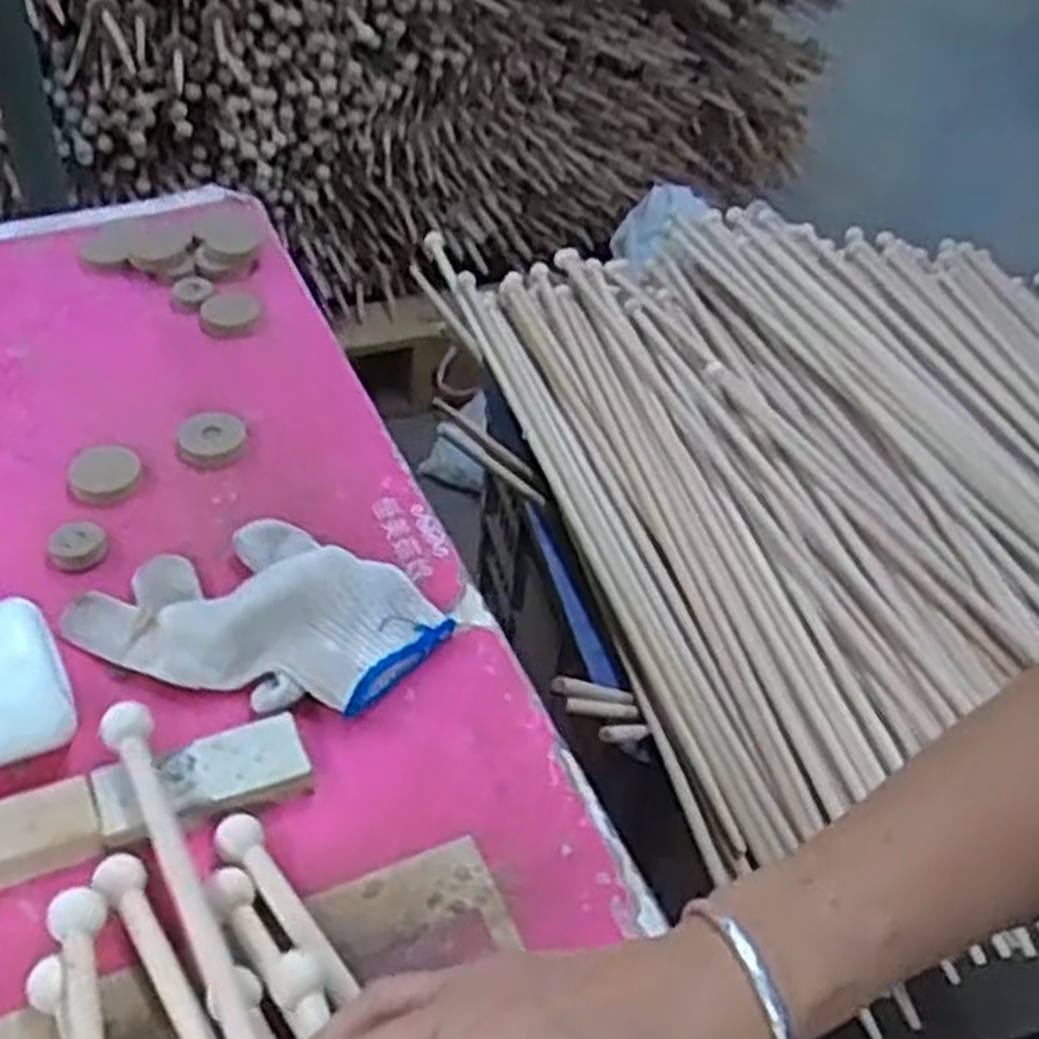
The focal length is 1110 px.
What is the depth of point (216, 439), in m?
0.593
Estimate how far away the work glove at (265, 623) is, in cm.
50.1
